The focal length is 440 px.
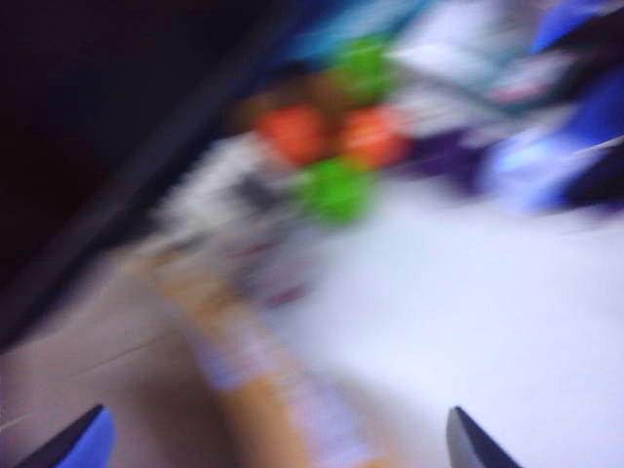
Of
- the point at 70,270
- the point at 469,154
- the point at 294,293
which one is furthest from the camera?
the point at 70,270

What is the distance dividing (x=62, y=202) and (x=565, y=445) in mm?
476

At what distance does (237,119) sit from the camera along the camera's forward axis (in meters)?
0.59

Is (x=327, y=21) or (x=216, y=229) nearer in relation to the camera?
(x=216, y=229)

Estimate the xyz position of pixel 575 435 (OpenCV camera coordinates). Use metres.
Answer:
(0.209, 0.164, 0.363)

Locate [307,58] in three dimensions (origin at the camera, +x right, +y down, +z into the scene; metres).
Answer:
(-0.017, -0.232, 0.584)

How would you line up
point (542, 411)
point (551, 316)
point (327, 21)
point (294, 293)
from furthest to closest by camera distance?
point (327, 21), point (294, 293), point (551, 316), point (542, 411)

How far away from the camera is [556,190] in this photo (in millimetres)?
235

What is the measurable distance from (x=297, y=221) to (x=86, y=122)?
26.5 centimetres

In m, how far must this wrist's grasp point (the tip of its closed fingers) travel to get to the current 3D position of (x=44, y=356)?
0.20

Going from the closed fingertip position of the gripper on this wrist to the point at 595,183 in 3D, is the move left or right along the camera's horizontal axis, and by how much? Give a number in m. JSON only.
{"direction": "right", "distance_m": 0.141}

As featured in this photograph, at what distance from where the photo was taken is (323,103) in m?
0.48

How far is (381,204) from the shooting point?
53.2cm

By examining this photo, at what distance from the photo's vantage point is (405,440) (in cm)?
40.8

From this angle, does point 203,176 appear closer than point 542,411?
No

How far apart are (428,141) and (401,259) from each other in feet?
0.44

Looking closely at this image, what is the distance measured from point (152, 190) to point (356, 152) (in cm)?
26.2

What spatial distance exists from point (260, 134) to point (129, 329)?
0.36m

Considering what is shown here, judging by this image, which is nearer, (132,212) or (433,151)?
(433,151)

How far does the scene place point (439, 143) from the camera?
476 mm

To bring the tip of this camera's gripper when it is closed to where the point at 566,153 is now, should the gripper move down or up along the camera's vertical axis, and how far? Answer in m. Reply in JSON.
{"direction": "up", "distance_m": 0.085}

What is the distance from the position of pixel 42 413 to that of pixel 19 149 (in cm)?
22.0

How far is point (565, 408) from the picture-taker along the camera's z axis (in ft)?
1.23

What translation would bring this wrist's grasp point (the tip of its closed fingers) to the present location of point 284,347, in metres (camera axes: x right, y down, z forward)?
(-0.031, 0.088, 0.400)

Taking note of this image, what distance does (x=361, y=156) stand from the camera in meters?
0.51

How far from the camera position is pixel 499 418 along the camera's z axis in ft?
1.27

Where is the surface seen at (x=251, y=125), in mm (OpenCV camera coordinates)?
(-91, -144, 580)
